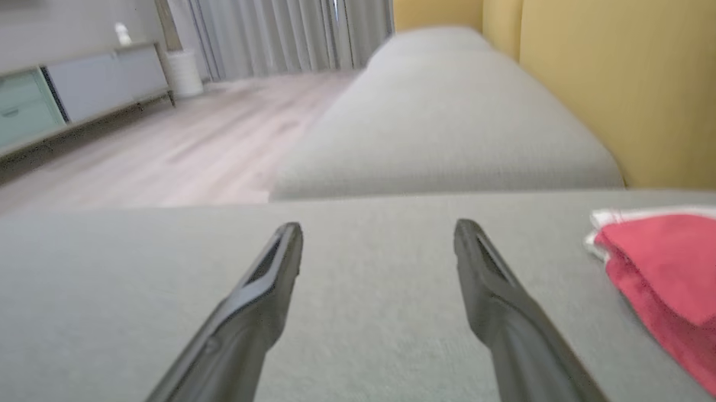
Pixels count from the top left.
Input: depth check: pixel (40, 126) beyond pixel (240, 197)? Reply YES or NO.
Output: YES
Input: depth check: pixel (156, 348) beyond pixel (401, 149)? Reply YES or NO.
Output: NO
Input: depth check: pixel (166, 99) beyond pixel (59, 24)? Reply YES or NO.
Output: YES
Input: Estimate the camera's range to pixel (569, 10). Report lengths in centimetres. Leave out the unit.
Output: 82
